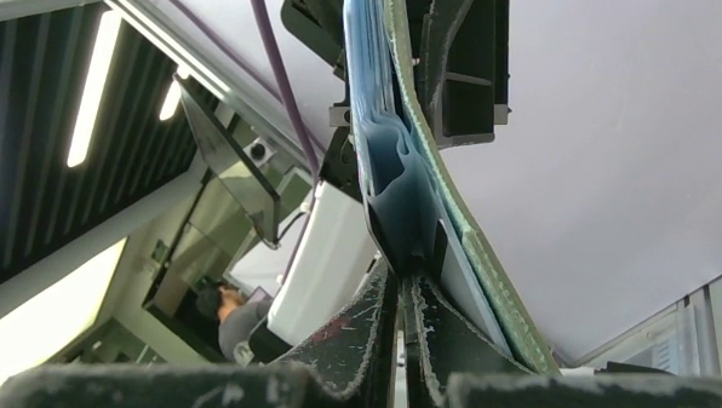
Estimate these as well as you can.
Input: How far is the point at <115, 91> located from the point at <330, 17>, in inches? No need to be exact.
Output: 137 inches
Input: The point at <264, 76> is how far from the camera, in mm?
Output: 781 millimeters
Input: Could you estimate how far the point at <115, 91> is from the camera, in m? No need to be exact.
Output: 3.41 meters
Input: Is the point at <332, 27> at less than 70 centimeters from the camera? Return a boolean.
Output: true
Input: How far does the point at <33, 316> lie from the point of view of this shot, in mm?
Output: 4129 millimeters
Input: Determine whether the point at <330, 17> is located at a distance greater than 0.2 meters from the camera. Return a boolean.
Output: true
